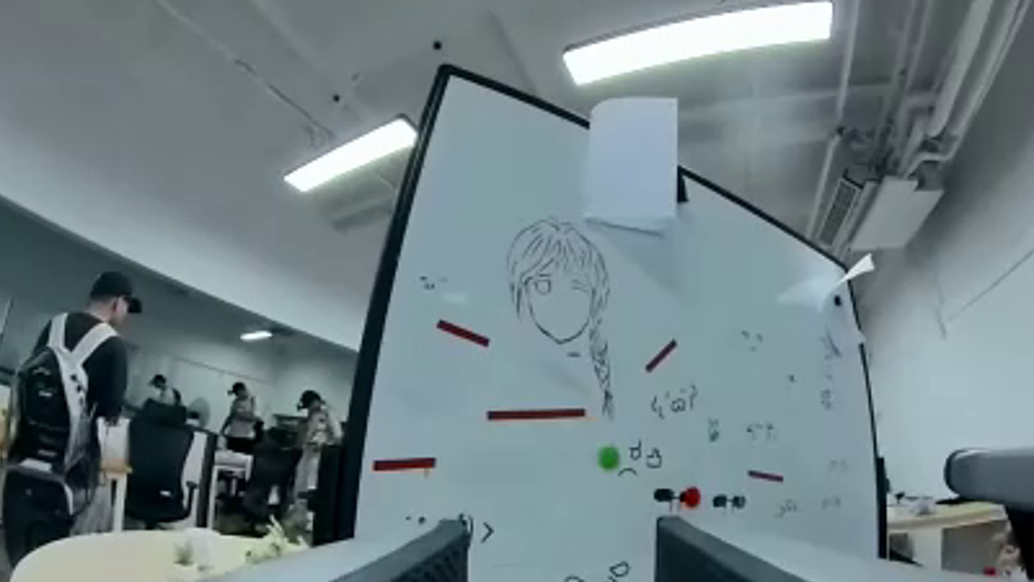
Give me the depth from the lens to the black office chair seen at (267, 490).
approximately 2.721 m
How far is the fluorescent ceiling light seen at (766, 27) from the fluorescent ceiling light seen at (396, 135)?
approximately 1.985 m
